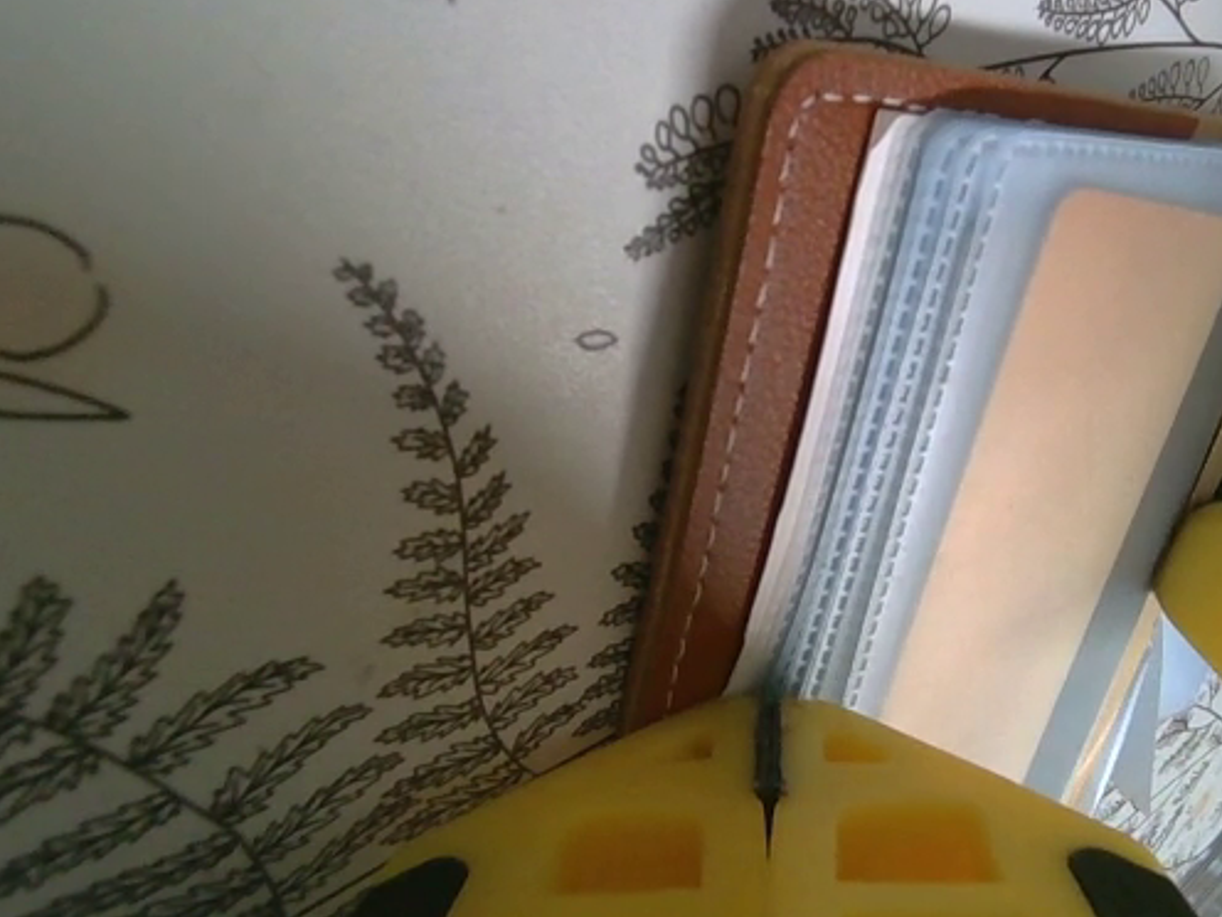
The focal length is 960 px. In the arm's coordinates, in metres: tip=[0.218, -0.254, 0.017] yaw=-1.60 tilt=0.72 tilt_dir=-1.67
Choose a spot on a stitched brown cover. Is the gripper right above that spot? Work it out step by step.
Stitched brown cover: pixel (814, 104)
Where the gripper would land: (732, 717)
Gap right in the picture ≈ 0.004 m
Gap up in the picture ≈ 0.061 m
Picture right, in the arm's axes = (cos(yaw), sin(yaw)) = (cos(-1.60), sin(-1.60)) = (-0.029, -1.000)
Picture up, in the arm's axes = (-sin(yaw), cos(yaw)) = (1.000, -0.029)
Move = gap right * picture right + gap up * picture up = 0.004 * (-0.029, -1.000) + 0.061 * (1.000, -0.029) = (0.061, -0.006) m
New position = tip + move = (0.218, -0.254) + (0.061, -0.006) = (0.279, -0.260) m
Distance to move = sqrt(0.061^2 + (-0.006)^2) = 0.061 m
Lined up (within 0.02 m)? 0.061 >= 0.02, so no
